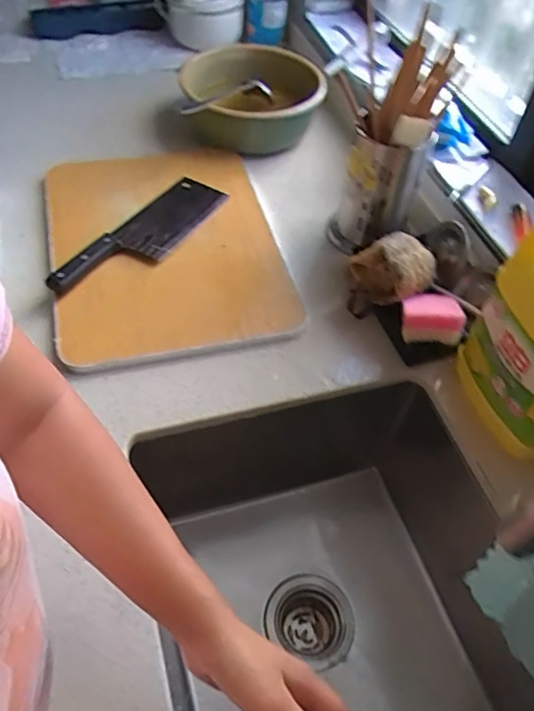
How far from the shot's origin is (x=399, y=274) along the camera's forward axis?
66.4cm

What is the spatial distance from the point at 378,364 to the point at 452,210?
0.843 ft

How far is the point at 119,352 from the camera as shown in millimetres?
664

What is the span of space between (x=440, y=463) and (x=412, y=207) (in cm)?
36.5

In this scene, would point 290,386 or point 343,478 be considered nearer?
point 290,386

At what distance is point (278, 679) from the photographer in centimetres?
37.4

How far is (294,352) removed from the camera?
694mm

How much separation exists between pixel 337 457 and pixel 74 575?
0.412 m

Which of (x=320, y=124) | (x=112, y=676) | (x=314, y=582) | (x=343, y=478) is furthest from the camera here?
(x=320, y=124)

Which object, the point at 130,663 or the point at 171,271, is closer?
the point at 130,663

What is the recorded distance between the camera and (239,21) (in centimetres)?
112.9

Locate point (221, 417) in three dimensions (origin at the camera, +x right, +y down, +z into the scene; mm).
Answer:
(-51, 69, 630)

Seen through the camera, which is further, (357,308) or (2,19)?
(2,19)

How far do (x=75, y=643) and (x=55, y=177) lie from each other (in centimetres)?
66.2

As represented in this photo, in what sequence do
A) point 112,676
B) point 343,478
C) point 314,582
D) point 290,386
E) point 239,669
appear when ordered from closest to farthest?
1. point 239,669
2. point 112,676
3. point 290,386
4. point 314,582
5. point 343,478

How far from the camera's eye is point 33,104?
1017 millimetres

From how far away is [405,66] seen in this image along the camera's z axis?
0.683 meters

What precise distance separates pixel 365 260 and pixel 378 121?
17.7cm

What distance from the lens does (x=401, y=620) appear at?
0.747m

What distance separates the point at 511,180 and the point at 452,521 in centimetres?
48.6

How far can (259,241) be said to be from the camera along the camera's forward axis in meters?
0.792

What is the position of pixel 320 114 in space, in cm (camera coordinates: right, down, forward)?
(9.8, -44.0, 103.0)

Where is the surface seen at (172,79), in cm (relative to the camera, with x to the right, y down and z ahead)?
(-17.3, -50.7, 103.4)
